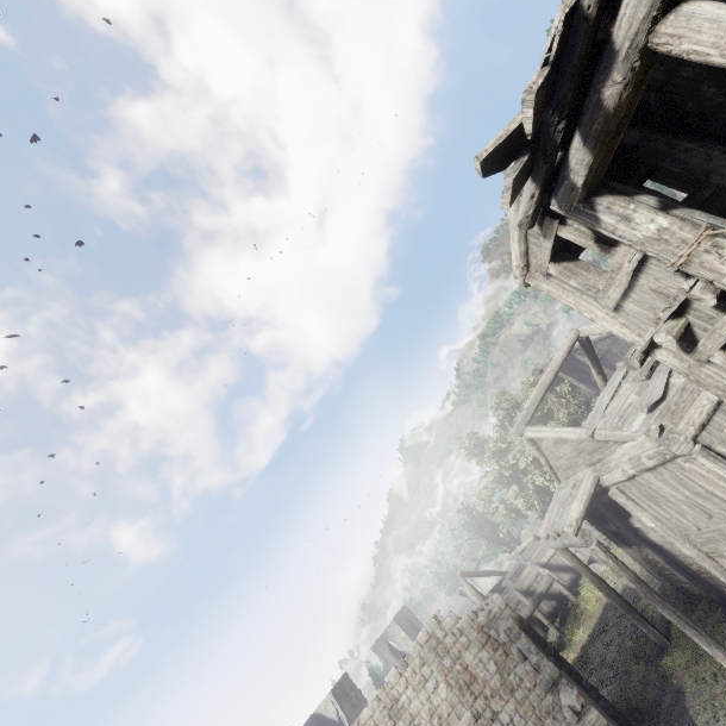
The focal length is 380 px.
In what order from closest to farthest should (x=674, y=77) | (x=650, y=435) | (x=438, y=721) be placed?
(x=674, y=77) → (x=650, y=435) → (x=438, y=721)

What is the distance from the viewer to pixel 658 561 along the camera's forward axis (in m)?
15.1

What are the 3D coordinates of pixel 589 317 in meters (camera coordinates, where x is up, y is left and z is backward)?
(0.87, -4.31, -7.25)

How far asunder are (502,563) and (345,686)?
1624 inches

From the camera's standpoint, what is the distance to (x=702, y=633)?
11145mm

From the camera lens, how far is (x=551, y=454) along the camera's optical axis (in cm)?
1490

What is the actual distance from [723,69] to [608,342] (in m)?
35.3

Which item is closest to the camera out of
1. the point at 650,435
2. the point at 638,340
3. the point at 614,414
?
the point at 638,340

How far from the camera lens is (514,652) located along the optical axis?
43.7 ft

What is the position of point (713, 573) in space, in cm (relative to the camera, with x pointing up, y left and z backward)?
(-645, -1078, -1169)

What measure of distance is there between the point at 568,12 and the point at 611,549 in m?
29.8

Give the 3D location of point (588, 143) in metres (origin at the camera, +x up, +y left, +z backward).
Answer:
(2.75, -2.83, -4.81)

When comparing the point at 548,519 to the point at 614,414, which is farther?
the point at 548,519

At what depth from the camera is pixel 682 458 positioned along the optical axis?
30.3 ft

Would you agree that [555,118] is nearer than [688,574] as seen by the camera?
Yes

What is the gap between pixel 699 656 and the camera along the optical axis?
12.8m

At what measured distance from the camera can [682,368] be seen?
6.50 meters

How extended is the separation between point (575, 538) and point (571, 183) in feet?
40.8

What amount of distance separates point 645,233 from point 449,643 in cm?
1711

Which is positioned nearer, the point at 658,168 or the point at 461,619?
the point at 658,168

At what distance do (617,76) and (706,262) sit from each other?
100 inches

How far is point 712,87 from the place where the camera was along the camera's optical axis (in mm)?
5362

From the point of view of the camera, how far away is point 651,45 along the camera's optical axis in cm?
379
